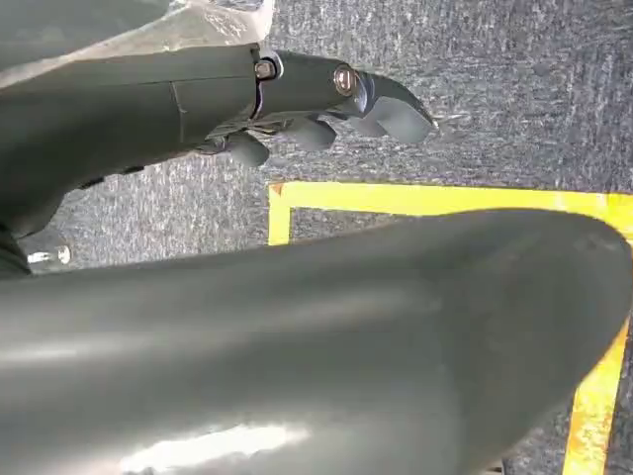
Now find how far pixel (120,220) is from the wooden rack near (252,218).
I can't tell, because I don't see any wooden rack.
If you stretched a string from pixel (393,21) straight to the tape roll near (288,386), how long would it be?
I don't see any tape roll in this image.
